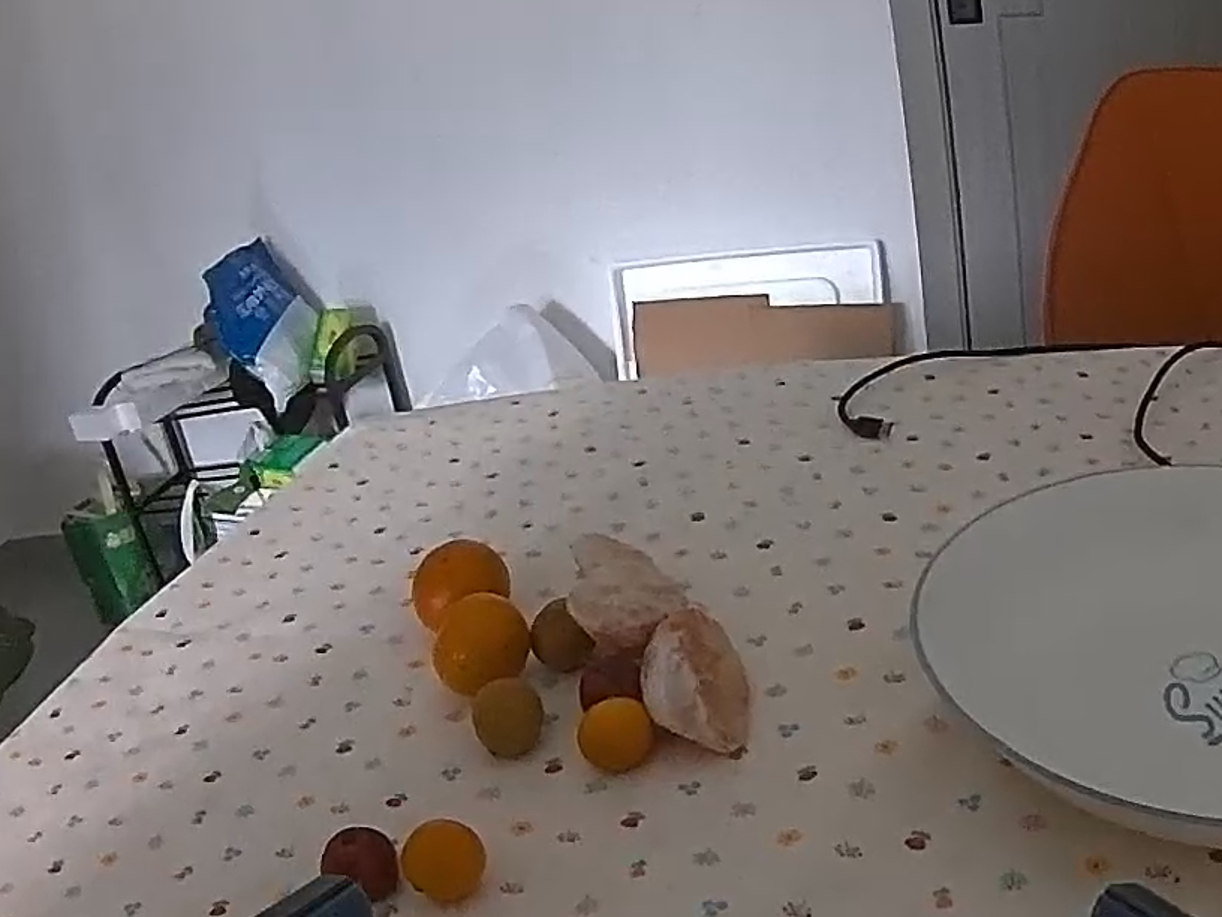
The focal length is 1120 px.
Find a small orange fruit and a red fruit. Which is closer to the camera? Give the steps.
Small orange fruit: pixel (463, 568), depth ≈ 45.2 cm
Red fruit: pixel (346, 845), depth ≈ 33.3 cm
Depths: 33.3 < 45.2
Closer: red fruit
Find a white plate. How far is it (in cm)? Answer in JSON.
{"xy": [1212, 655], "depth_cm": 36.5}
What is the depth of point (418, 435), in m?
0.698
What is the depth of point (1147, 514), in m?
0.411
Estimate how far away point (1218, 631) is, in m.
0.376
